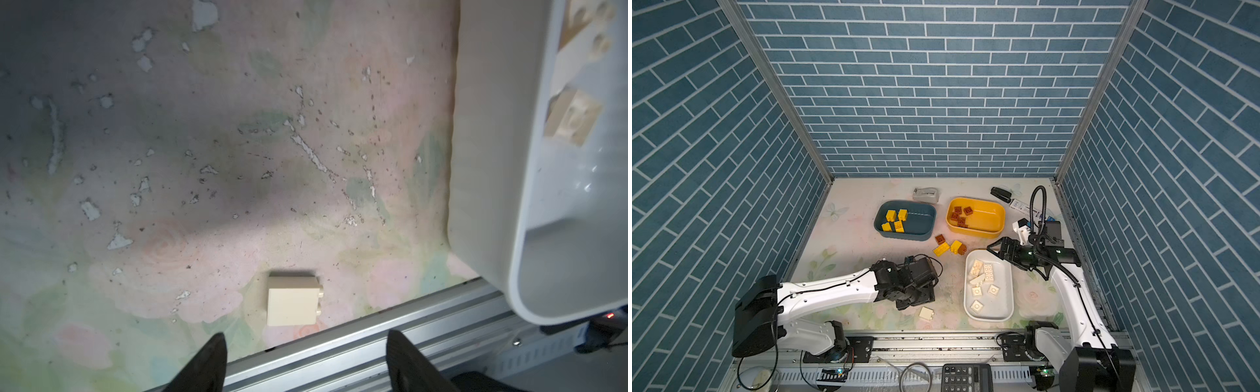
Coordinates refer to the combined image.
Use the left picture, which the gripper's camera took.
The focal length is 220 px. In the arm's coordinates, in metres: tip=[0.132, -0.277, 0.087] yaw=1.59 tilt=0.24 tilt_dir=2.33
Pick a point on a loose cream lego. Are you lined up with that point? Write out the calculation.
Loose cream lego: pixel (293, 301)
Spot straight below the gripper: (286, 249)
Offset right in the image ≈ 0.002 m
Offset up in the image ≈ -0.034 m
Image right, in the arm's axes = (cos(yaw), sin(yaw)) = (cos(1.59), sin(1.59)) = (-0.019, 1.000)
Image up, in the arm's axes = (-sin(yaw), cos(yaw)) = (-1.000, -0.019)
Move = offset right × image right + offset up × image up = 0.002 × (-0.019, 1.000) + (-0.034) × (-1.000, -0.019) = (0.034, 0.003) m
Goal = tip + move = (0.132, -0.277) + (0.034, 0.003) = (0.166, -0.274) m
Length of the move = √(0.034² + 0.003²) = 0.034 m
Lined up (within 0.02 m)? 0.034 ≥ 0.02, so no
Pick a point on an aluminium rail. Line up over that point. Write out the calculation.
Aluminium rail: pixel (373, 342)
Spot straight below the gripper: (286, 249)
Offset right in the image ≈ 0.079 m
Offset up in the image ≈ -0.099 m
Image right, in the arm's axes = (cos(yaw), sin(yaw)) = (cos(1.59), sin(1.59)) = (-0.019, 1.000)
Image up, in the arm's axes = (-sin(yaw), cos(yaw)) = (-1.000, -0.019)
Move = offset right × image right + offset up × image up = 0.079 × (-0.019, 1.000) + (-0.099) × (-1.000, -0.019) = (0.097, 0.081) m
Goal = tip + move = (0.132, -0.277) + (0.097, 0.081) = (0.229, -0.196) m
Length of the move = √(0.097² + 0.081²) = 0.126 m
Lined up to begin with (within 0.02 m)? 0.126 ≥ 0.02, so no
